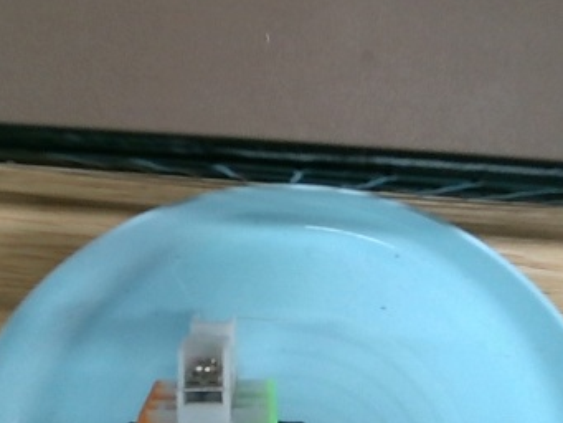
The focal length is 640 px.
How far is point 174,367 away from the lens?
180mm

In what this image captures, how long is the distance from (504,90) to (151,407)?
0.895ft

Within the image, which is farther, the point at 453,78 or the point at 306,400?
the point at 453,78

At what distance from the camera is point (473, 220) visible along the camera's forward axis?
187 millimetres

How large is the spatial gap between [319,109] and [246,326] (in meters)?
0.188

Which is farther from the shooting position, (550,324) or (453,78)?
(453,78)

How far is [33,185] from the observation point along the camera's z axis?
0.597 ft

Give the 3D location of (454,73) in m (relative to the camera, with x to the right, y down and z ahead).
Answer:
(0.092, -0.074, 0.346)

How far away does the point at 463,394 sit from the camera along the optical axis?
183 mm

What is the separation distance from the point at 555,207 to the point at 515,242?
0.015 m

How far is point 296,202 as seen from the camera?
0.558ft

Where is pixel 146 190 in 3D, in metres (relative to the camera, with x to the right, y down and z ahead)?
(-0.039, -0.006, 0.182)

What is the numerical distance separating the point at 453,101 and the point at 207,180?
20.5 cm

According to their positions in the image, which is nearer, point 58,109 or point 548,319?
point 548,319

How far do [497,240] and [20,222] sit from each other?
138mm

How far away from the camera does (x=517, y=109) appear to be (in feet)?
1.139

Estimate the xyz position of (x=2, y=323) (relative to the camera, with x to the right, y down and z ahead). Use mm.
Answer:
(-82, 33, 184)

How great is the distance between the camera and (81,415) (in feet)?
0.586

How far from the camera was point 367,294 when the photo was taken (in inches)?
7.06

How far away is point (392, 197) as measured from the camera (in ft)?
0.568

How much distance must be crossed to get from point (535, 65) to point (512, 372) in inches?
8.59
